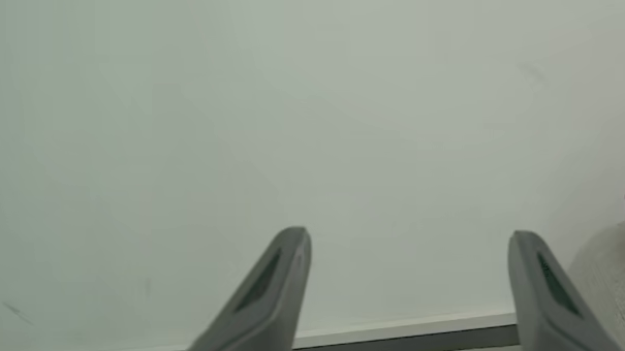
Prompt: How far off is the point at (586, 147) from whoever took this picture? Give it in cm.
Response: around 60.9 cm

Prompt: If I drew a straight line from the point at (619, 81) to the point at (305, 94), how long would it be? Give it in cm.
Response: around 39.6 cm

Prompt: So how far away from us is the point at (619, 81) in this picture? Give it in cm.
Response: around 57.0 cm

